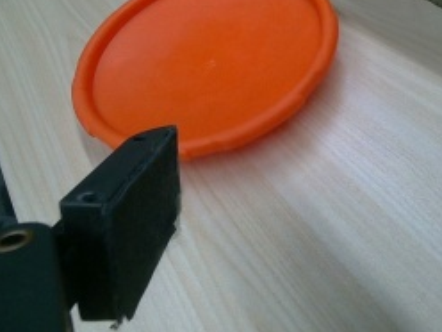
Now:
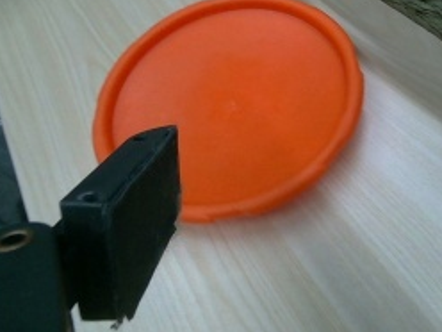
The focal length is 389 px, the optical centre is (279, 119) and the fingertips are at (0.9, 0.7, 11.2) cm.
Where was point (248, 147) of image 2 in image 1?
[227, 95]
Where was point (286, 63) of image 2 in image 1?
[263, 20]
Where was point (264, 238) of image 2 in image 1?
[245, 177]
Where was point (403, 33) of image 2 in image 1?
out of view
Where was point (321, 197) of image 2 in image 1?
[301, 137]
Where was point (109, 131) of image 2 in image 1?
[90, 95]
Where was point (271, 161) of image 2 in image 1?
[250, 105]
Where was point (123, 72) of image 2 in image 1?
[103, 40]
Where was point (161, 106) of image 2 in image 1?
[141, 69]
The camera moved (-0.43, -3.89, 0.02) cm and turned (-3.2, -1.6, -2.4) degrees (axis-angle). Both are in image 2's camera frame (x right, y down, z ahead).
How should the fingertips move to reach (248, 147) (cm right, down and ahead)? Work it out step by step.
Match in image 1: (227, 95)
Lens distortion: small
Corrected for the turn = (227, 95) rotated by (3.2, 1.6, 2.4) degrees = (239, 71)
Parallax in y = 71 − 147 = -76 px
Pixels from centre = 71 − 119 = -48 px
Depth = (focal length × move down − pixels from centre × move ahead) / parallax = (389 × (-3.89) − (-48) × 0.02) / (-76) = (-1513.21 − (-0.96)) / (-76) = -1512.25 / (-76) = 19.9 cm
Right of the camera = (x − centre x) × depth / focal length = (248 − 279) × 19.9 / 389 = -1.6 cm
Down from the camera = (y − centre y) × depth / focal length = (147 − 119) × 19.9 / 389 = 1.4 cm
From the fingertips = (right, down, depth) − fingertips = (-1.6, 1.4, 19.9) − (0.9, 0.7, 11.2) = (-2.5, 0.7, 8.7) cm
Between the fingers? no
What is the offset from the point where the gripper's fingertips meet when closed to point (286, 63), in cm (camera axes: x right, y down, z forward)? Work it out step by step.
Match in image 1: (263, 20)
Lens distortion: small
Corrected for the turn = (263, 20) rotated by (3.2, 1.6, 2.4) degrees = (278, -4)
Parallax in y = -4 − 63 = -67 px
Pixels from centre = -4 − 119 = -123 px
Depth = (focal length × move down − pixels from centre × move ahead) / parallax = (389 × (-3.89) − (-123) × 0.02) / (-67) = (-1513.21 − (-2.46)) / (-67) = -1510.75 / (-67) = 22.5 cm
Right of the camera = (x − centre x) × depth / focal length = (286 − 279) × 22.5 / 389 = 0.4 cm
Down from the camera = (y − centre y) × depth / focal length = (63 − 119) × 22.5 / 389 = -3.2 cm
From the fingertips = (right, down, depth) − fingertips = (0.4, -3.2, 22.5) − (0.9, 0.7, 11.2) = (-0.5, -3.9, 11.3) cm
Between the fingers? no
